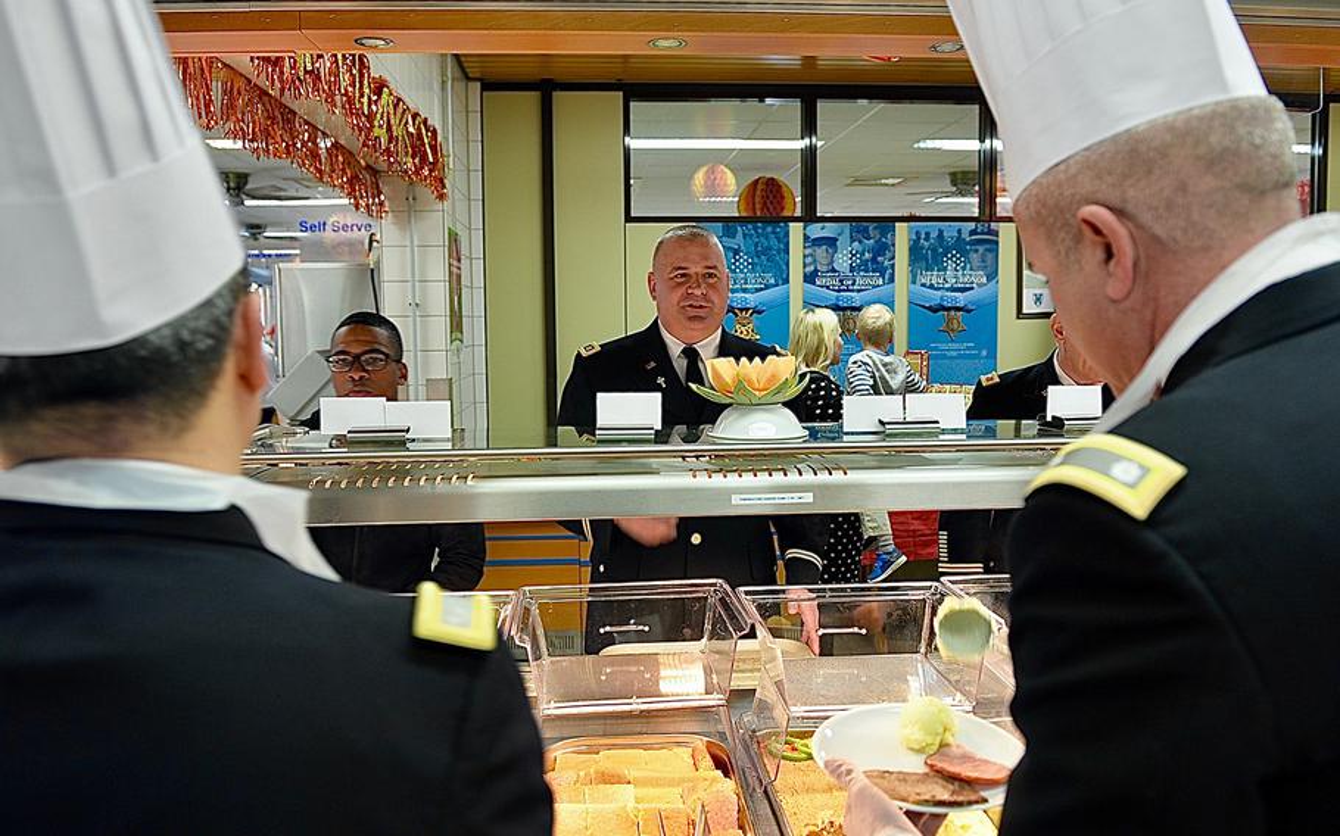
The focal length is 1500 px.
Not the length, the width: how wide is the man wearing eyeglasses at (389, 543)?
0.46 m
